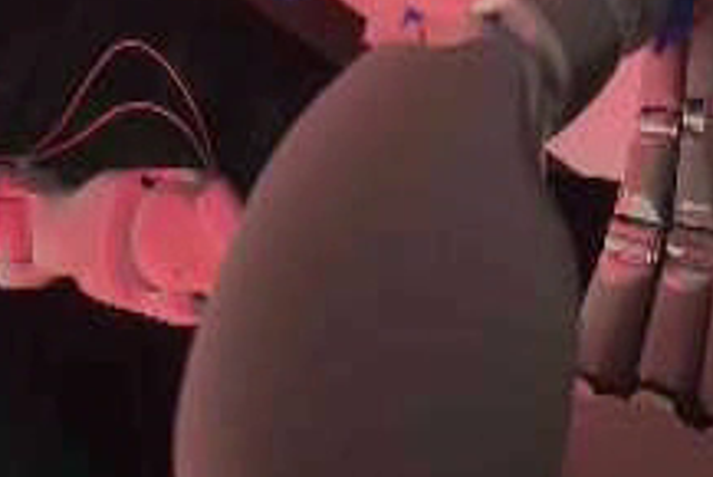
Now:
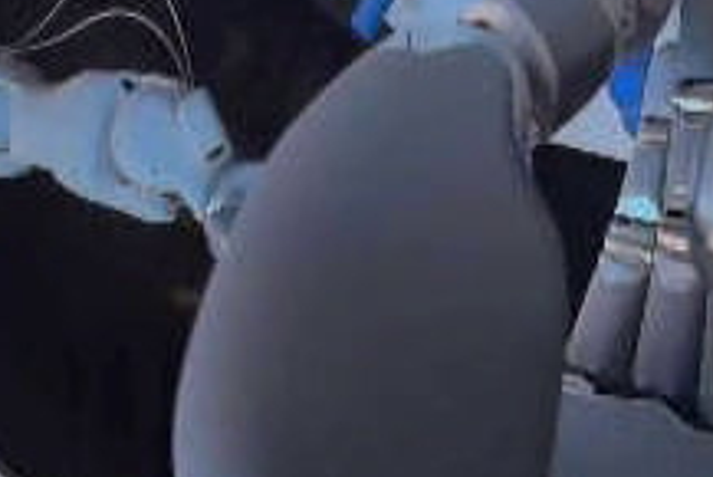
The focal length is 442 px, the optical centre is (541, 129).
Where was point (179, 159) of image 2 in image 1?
[202, 254]
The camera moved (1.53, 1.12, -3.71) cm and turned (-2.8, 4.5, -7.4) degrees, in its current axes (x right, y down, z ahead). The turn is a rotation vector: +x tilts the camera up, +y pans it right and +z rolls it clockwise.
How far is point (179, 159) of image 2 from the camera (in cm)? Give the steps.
In image 1: (202, 254)
Lens distortion: too large to triangulate
Estimated depth ≈ 28.8 cm
